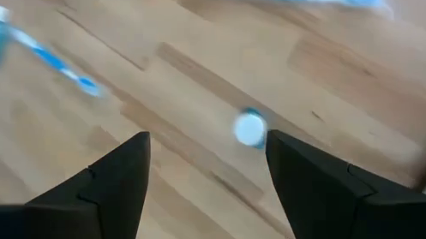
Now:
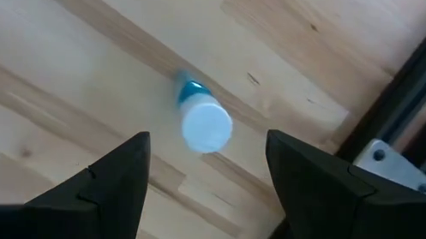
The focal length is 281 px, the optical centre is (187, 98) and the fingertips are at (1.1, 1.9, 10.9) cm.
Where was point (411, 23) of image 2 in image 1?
out of view
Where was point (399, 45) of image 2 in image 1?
out of view
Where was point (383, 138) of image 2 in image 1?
out of view
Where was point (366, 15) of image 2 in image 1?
[420, 57]
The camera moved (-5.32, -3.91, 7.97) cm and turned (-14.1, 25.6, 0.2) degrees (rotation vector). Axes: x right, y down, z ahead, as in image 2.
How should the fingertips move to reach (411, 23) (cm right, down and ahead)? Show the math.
Match in image 1: out of view, so can't triangulate
Depth ≈ 21.7 cm
Right of the camera ≈ 17.7 cm
Down from the camera ≈ -5.9 cm
From the fingertips = (right, down, depth) − fingertips = (17.7, -5.9, 21.7) − (1.1, 1.9, 10.9) = (16.6, -7.8, 10.8) cm
Between the fingers? no
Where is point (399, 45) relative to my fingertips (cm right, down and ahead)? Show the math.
Match in image 1: out of view, so can't triangulate
Depth ≈ 22.0 cm
Right of the camera ≈ 16.9 cm
Down from the camera ≈ -4.2 cm
From the fingertips = (right, down, depth) − fingertips = (16.9, -4.2, 22.0) − (1.1, 1.9, 10.9) = (15.8, -6.1, 11.1) cm
Between the fingers? no
